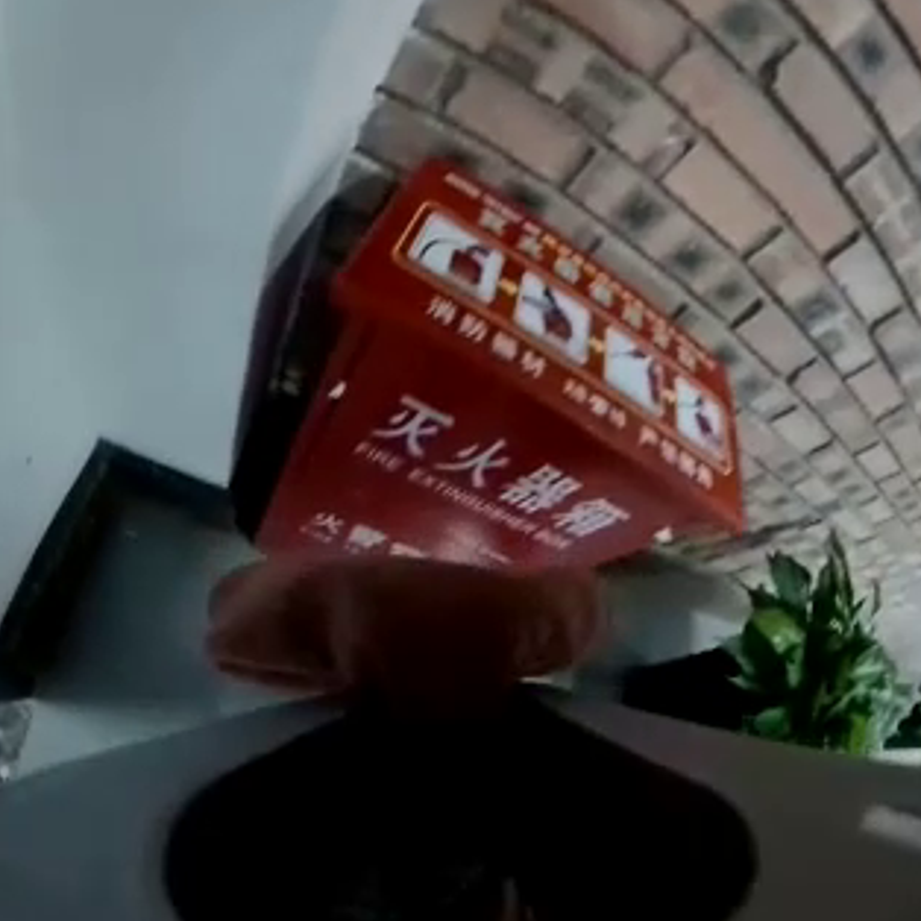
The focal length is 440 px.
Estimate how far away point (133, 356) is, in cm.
36.7
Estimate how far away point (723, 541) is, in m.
0.862
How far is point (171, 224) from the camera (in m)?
0.243
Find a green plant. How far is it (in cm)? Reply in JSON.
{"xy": [828, 690], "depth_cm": 55.4}
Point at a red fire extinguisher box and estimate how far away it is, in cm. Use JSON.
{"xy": [508, 409], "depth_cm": 29.0}
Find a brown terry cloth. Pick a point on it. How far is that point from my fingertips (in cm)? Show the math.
Where the fingertips would meet: at (487, 681), depth ≈ 11.0 cm
Brown terry cloth: at (391, 626), depth ≈ 8.8 cm
Forward = object depth - fingertip depth = 8.8 - 11.0 = -2.2 cm
Right of the fingertips ≈ -2.1 cm
Down from the fingertips ≈ -2.3 cm
Distance = √(forward² + right² + down²) = √((-2.2)² + (-2.1)² + (-2.3)²) = 3.8 cm
